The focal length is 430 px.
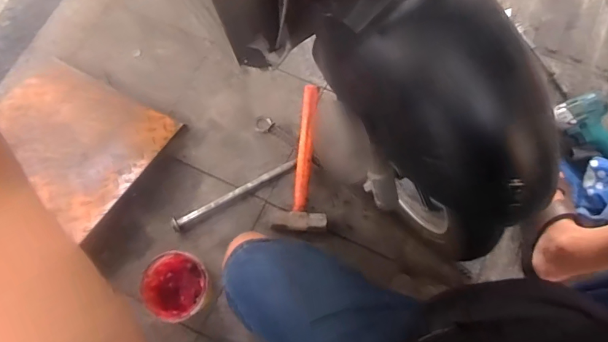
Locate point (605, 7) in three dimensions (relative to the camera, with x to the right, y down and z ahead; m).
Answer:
(0.724, -0.392, 1.042)

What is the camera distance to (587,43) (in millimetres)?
1027

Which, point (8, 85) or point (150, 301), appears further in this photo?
point (8, 85)

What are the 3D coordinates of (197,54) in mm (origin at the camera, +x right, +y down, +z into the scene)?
(-247, -269, 1003)

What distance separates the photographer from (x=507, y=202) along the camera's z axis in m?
0.46

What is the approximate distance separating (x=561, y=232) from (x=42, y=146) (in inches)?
39.17

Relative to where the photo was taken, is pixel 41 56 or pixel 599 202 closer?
pixel 599 202

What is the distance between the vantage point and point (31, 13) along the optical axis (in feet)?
3.87

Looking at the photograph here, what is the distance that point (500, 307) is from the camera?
0.43 m

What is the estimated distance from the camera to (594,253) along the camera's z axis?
0.74 meters

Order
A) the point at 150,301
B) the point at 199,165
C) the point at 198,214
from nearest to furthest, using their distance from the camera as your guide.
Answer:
the point at 150,301, the point at 198,214, the point at 199,165

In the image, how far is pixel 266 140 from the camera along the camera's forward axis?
97.4 cm

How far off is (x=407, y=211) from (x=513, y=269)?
0.842 ft

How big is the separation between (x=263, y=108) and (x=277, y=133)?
7.8cm

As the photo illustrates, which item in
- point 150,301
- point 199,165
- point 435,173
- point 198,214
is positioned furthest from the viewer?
point 199,165

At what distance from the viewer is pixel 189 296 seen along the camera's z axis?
83.6 centimetres

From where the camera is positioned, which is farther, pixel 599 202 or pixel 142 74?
pixel 142 74

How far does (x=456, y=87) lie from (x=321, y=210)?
1.705ft

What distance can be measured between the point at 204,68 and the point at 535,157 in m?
0.75

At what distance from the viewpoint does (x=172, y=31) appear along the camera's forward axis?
101.8 cm

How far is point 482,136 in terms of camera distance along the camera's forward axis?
458mm

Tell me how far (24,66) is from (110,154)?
1.199 feet

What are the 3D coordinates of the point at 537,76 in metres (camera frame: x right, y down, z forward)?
(0.246, -0.099, 0.456)
